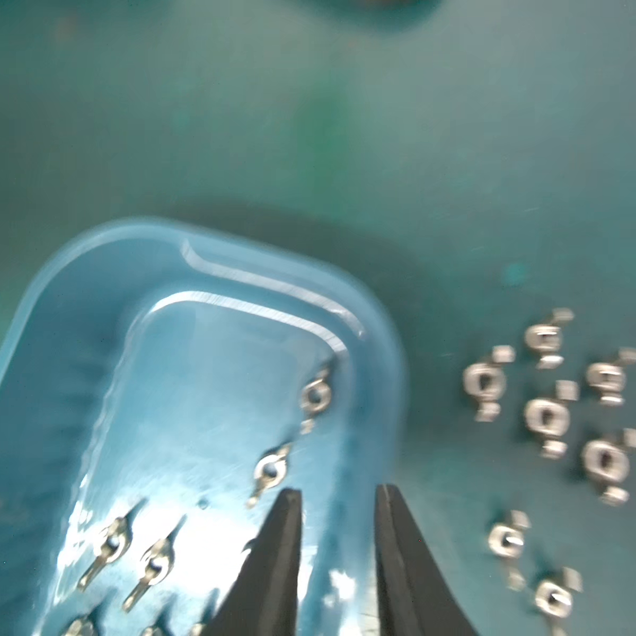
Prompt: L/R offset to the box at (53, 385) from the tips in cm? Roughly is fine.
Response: 13 to the left

